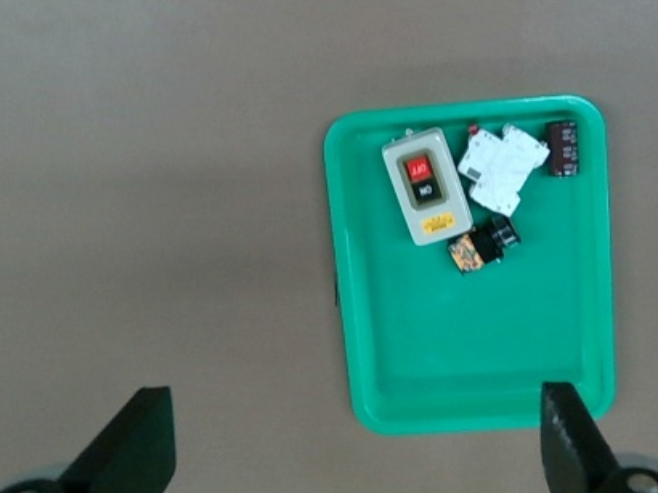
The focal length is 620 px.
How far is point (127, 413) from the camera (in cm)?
13.4
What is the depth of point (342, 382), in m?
0.657
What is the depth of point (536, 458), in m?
0.662
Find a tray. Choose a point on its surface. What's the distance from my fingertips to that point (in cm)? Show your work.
Where the fingertips would meet: at (360, 396), depth ≈ 16.4 cm
Tray: at (450, 350), depth ≈ 64.3 cm
Ahead = object depth − fingertip depth = 64.3 − 16.4 = 47.9 cm
Right of the fingertips ≈ 6.2 cm
Down from the fingertips ≈ 13.4 cm
Straight-line distance = √(ahead² + right² + down²) = √(47.9² + 6.2² + 13.4²) = 50.1 cm
